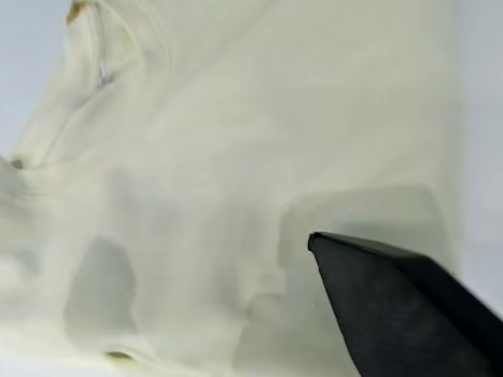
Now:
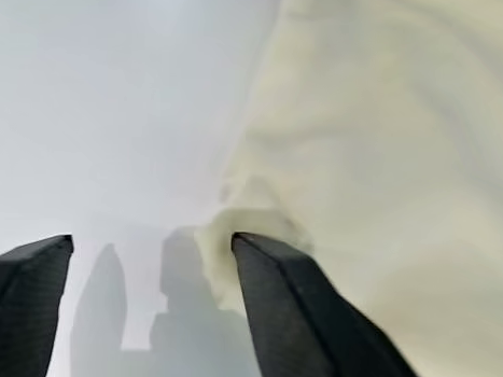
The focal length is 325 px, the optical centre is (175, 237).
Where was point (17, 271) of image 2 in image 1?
on the gripper
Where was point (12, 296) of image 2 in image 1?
on the gripper
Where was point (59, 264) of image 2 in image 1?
on the gripper
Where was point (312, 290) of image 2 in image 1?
on the gripper
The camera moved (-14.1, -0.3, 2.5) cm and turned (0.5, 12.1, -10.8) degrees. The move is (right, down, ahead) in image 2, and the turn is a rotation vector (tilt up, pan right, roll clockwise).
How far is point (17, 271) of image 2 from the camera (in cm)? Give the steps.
Same point in image 1: it moves with the camera, so can't triangulate
Estimated depth ≈ 6.9 cm
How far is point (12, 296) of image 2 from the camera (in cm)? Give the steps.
Same point in image 1: it moves with the camera, so can't triangulate
Estimated depth ≈ 6.5 cm
